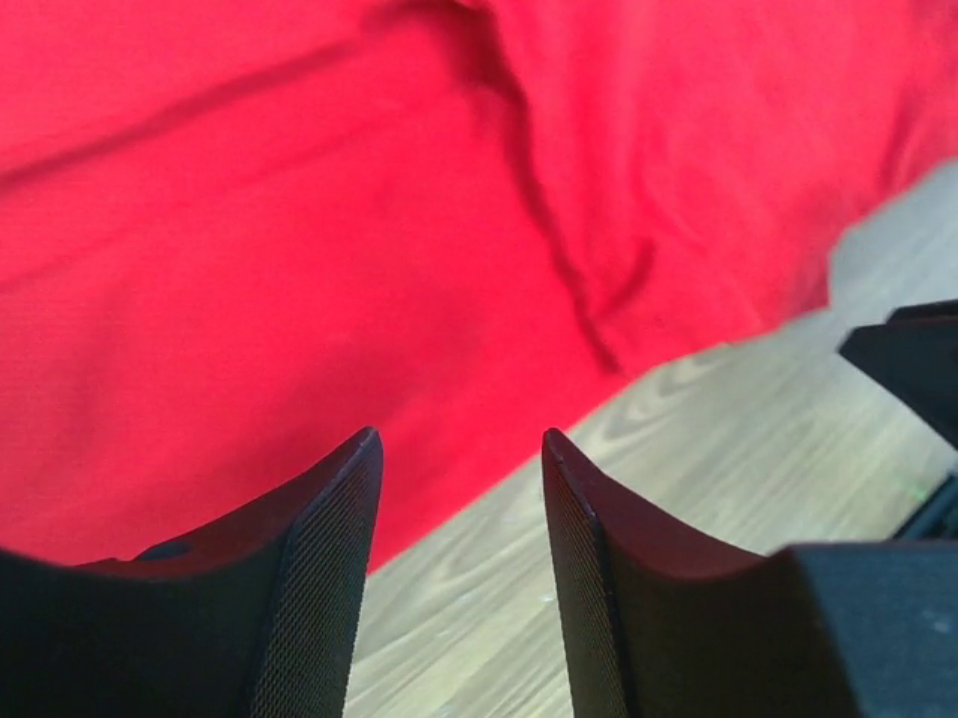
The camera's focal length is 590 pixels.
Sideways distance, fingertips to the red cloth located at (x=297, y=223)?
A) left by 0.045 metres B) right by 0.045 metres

A) left by 0.045 metres

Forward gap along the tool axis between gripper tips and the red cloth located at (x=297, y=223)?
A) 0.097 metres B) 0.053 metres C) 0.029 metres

B) 0.053 metres

